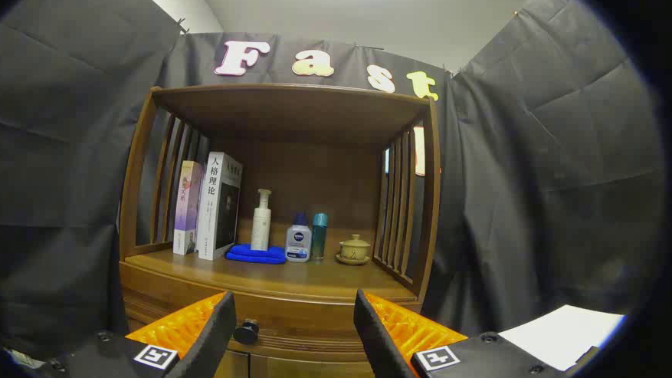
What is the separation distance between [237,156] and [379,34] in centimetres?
241.1

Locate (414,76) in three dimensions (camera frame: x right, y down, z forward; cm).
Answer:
(57.4, -88.4, 148.0)

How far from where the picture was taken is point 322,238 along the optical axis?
630mm

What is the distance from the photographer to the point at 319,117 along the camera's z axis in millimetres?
548

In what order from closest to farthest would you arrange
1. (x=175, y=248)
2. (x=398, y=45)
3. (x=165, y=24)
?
(x=175, y=248) → (x=165, y=24) → (x=398, y=45)

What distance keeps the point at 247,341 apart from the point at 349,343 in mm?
169

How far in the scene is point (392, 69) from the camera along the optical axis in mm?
1444

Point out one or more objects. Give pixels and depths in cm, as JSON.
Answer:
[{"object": "brown wooden drawer", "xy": [297, 327], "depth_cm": 33.4}]

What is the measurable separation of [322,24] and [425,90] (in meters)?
1.642

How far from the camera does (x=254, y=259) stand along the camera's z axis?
521mm

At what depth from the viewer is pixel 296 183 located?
74.1 cm

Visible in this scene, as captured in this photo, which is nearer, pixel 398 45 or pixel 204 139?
pixel 204 139

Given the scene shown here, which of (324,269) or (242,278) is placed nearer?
(242,278)

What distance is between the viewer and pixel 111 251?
0.621 meters

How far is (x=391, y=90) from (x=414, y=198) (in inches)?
45.75

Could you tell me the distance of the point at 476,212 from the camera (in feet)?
3.343

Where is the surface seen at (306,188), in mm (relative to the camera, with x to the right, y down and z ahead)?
(-90, -3, 742)

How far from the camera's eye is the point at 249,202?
0.714 metres
